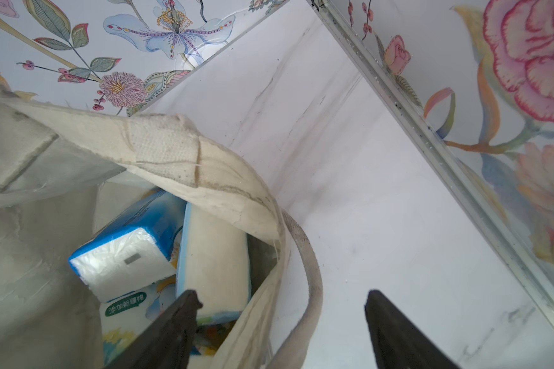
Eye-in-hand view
Where does the bag at x=54, y=150 sit relative to the end effector, in its frame, along all three axes?
left by 0.147 m, then up by 0.044 m, then forward by 0.067 m
Does reaching the blue-and-white tissue pack at x=102, y=261 mean moving the hand left or right?
left
if the hand moves 0.04 m straight ahead, does it still fall short of the blue-and-white tissue pack at x=102, y=261
yes
